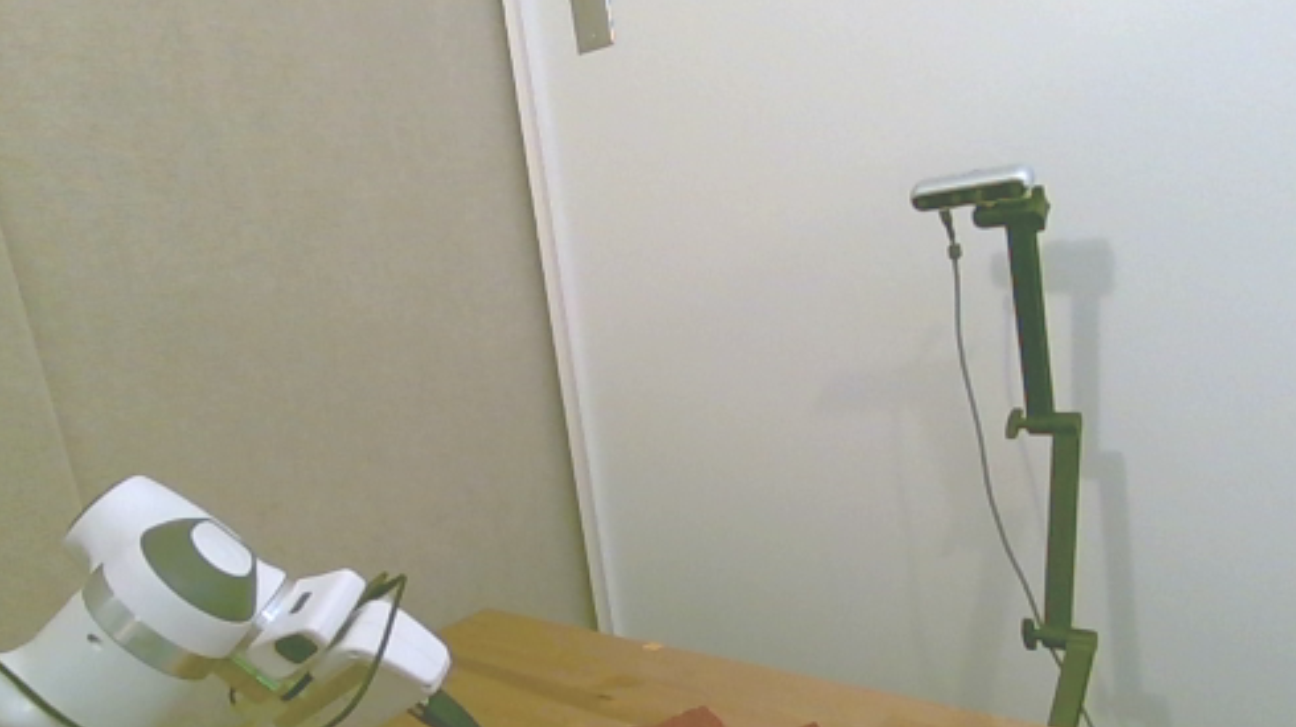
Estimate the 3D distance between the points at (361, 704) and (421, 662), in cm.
7.4
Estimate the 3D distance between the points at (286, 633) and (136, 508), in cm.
13.1
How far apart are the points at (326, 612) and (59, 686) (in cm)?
16.9
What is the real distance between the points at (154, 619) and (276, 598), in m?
0.126
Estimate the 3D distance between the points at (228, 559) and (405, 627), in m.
0.139
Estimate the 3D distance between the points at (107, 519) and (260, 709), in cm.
20.4
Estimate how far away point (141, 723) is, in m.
0.657
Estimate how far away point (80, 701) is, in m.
0.635
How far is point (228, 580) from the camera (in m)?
0.663
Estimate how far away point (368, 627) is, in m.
0.746
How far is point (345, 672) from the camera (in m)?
0.773
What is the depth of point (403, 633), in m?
0.758
